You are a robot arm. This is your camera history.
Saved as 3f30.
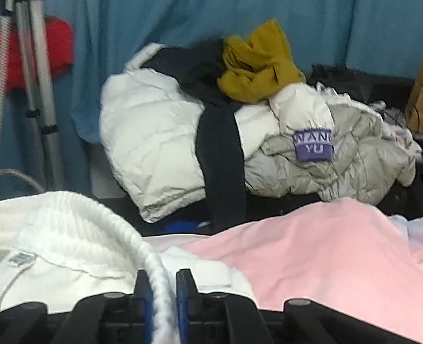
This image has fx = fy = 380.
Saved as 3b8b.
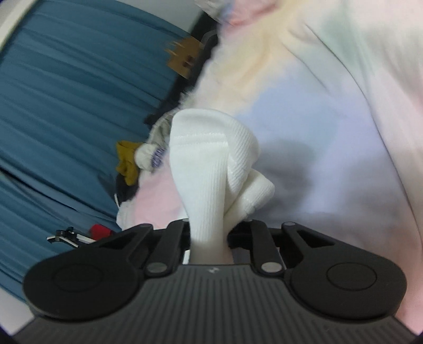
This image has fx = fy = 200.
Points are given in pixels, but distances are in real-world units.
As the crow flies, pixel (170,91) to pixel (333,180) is 60.5 inches.
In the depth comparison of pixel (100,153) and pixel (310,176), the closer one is pixel (310,176).
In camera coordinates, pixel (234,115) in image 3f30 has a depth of 37.8 inches.
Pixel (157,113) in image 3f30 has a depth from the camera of 38.2 inches.
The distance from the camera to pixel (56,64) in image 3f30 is 46.3 inches.
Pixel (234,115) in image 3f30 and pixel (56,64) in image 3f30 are 26.1 inches apart.
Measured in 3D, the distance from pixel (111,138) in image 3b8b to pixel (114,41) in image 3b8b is 33.8 inches.
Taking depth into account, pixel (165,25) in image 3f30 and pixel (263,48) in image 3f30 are 15.6 inches apart.
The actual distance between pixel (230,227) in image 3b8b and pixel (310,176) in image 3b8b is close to 4.6 inches.
